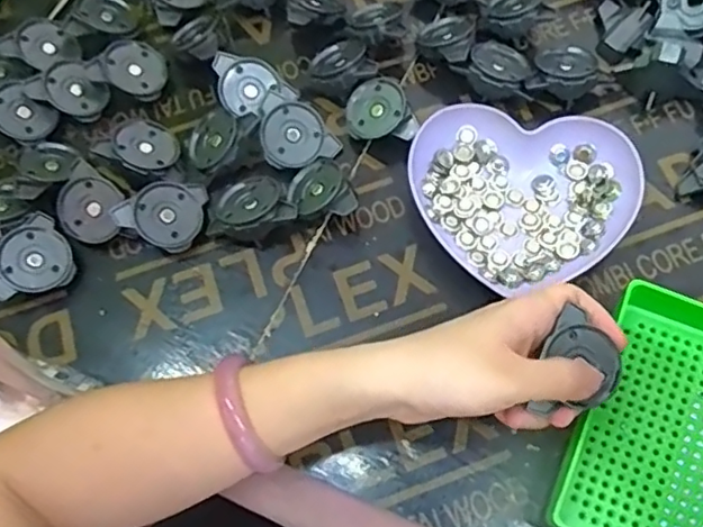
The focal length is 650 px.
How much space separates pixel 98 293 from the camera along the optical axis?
0.43 metres

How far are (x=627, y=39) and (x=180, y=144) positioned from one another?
328 millimetres

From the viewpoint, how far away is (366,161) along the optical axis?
46.5 cm

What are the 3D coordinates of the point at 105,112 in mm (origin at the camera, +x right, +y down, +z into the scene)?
(-176, -108, 483)

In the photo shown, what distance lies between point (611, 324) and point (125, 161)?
0.32 metres

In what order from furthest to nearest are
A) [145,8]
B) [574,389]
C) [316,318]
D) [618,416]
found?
[145,8] → [316,318] → [618,416] → [574,389]

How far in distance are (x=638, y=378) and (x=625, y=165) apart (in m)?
0.14

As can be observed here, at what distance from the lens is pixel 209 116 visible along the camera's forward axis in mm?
464

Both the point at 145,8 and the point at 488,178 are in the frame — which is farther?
the point at 145,8

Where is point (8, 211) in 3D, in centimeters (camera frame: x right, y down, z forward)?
(-22.2, -3.3, 43.8)

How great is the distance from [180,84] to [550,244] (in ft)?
0.95

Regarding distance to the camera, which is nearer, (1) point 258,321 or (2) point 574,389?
(2) point 574,389

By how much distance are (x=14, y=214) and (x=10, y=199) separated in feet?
0.06

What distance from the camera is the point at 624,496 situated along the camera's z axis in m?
0.35

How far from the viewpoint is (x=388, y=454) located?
382mm

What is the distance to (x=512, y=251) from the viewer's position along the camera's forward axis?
42.4 cm

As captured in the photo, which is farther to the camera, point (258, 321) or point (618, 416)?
point (258, 321)

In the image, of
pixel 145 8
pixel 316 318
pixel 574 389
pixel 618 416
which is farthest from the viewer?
pixel 145 8

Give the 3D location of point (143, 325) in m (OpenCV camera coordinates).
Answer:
(-0.132, 0.040, 0.423)

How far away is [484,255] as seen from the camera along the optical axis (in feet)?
1.39

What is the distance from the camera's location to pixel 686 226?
42.5cm

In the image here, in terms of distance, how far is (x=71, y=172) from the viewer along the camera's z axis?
17.54 inches

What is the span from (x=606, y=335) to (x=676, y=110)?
21.6 cm
